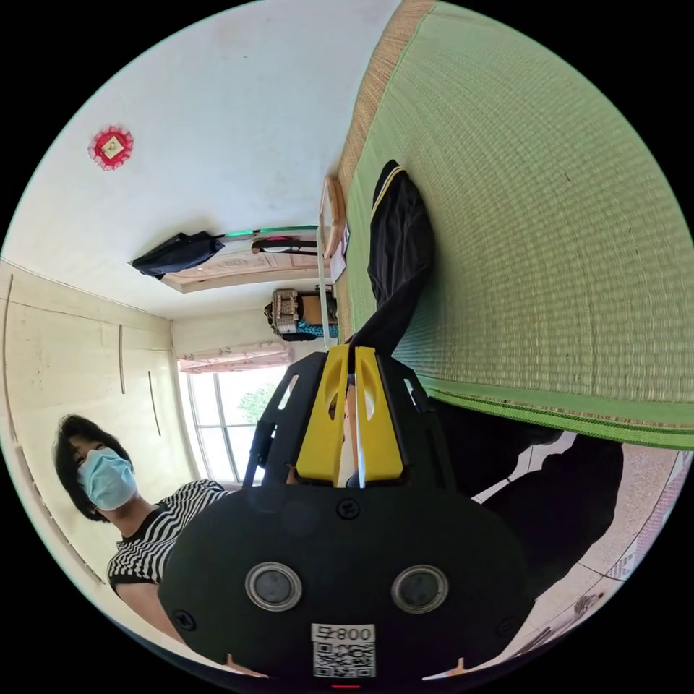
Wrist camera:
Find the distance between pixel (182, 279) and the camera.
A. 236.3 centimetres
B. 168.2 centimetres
B.

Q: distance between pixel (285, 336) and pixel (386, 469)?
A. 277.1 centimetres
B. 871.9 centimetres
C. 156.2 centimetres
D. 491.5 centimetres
A.

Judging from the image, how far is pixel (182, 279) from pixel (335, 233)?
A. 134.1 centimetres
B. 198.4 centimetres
B.

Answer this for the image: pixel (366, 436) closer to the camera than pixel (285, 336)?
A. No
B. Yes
B.

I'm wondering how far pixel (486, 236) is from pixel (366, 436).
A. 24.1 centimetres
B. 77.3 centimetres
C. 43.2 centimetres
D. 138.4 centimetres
A.

